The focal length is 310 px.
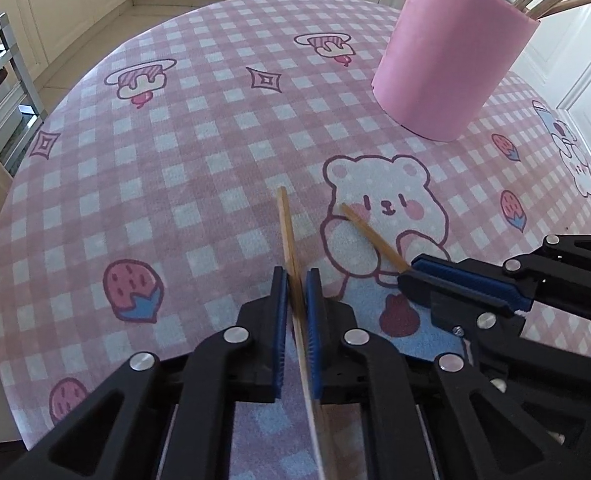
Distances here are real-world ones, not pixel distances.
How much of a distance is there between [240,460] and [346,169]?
5.88 inches

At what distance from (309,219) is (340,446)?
0.341 feet

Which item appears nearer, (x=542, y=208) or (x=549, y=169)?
(x=542, y=208)

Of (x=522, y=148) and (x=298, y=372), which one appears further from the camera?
(x=522, y=148)

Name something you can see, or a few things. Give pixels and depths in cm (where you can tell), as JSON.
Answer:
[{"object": "metal rack", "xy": [20, 65]}, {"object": "pink holder", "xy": [452, 55], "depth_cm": 12.6}]

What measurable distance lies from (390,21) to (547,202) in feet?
0.797

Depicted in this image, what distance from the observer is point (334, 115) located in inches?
6.91

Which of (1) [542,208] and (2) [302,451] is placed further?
(1) [542,208]

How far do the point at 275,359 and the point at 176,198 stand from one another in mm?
93

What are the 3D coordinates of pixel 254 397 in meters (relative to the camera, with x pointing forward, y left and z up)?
(0.073, 0.011, -0.042)

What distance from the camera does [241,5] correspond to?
0.743 feet

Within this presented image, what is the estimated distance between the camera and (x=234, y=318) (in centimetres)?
12.0

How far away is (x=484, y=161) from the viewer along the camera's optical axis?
18.5cm

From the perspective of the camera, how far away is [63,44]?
985 mm

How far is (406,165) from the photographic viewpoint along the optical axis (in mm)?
168

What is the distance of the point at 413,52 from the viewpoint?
0.142m

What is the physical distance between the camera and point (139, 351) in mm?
105

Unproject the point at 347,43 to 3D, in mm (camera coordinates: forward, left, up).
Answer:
(218, -45, 166)
